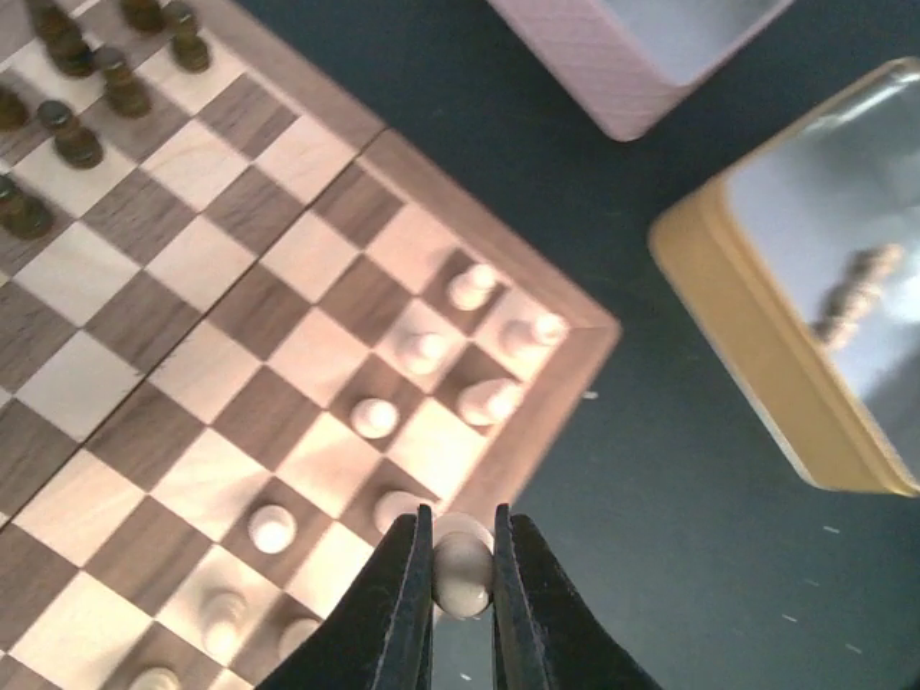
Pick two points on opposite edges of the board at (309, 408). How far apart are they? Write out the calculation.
True span ≈ 22.8 cm
Endpoints: (309, 65), (309, 617)
Span in pixels = 617 − 65 = 552 px
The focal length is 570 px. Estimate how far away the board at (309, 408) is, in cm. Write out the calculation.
Distance = focal length × true span ÷ span in pixels = 570 × 22.8 ÷ 552 = 23.5 cm
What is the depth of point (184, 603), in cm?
19.6
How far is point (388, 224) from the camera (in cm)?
24.4
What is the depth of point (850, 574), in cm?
30.5
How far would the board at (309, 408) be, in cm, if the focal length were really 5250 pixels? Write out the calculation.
Distance = focal length × true span ÷ span in pixels = 5250 × 22.8 ÷ 552 = 216.8 cm
